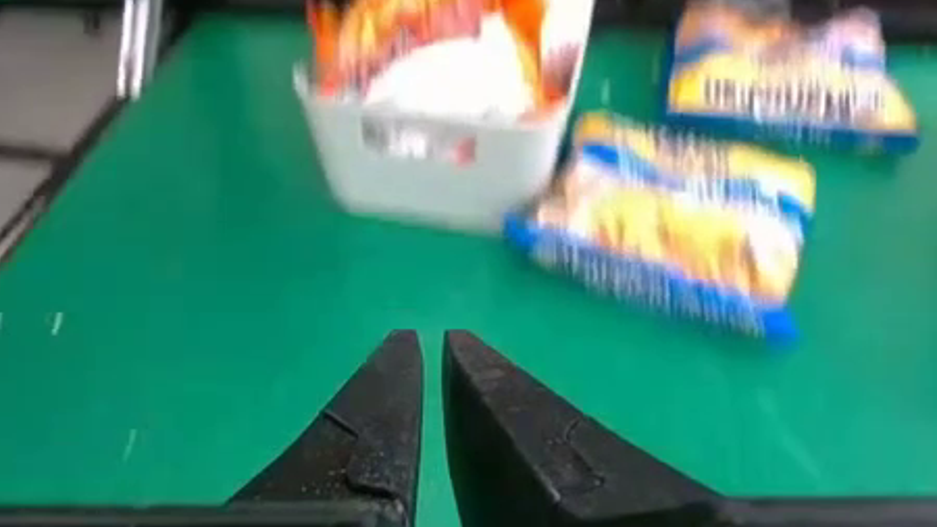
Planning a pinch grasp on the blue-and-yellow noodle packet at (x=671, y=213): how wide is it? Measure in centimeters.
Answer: 11.3 centimeters
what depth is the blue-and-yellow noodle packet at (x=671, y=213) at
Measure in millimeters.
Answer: 321 millimeters
